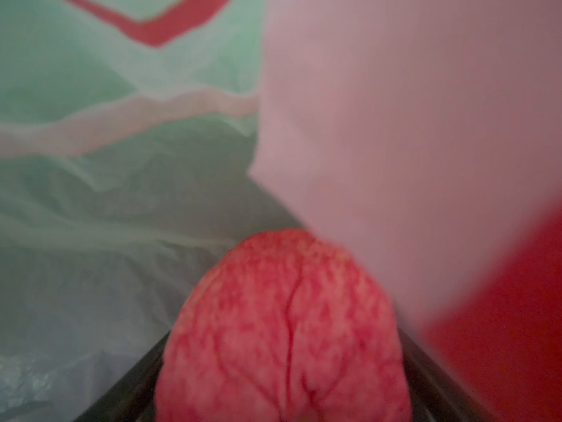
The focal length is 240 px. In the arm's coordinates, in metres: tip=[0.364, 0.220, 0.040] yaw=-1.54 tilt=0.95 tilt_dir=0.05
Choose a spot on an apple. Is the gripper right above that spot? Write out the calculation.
Apple: pixel (283, 292)
Spot straight below the gripper: (274, 344)
Error right in the picture ≈ 0.002 m
Error up in the picture ≈ 0.012 m
Picture right, in the arm's axes = (cos(yaw), sin(yaw)) = (cos(-1.54), sin(-1.54)) = (0.031, -1.000)
Picture up, in the arm's axes = (-sin(yaw), cos(yaw)) = (1.000, 0.031)
Move = error right × picture right + error up × picture up = 0.002 × (0.031, -1.000) + 0.012 × (1.000, 0.031) = (0.012, -0.002) m
Target = tip + move = (0.364, 0.220) + (0.012, -0.002) = (0.376, 0.218) m
Distance to move = √(0.012² + (-0.002)²) = 0.012 m
Lined up (within 0.02 m)? 0.012 < 0.02, so yes
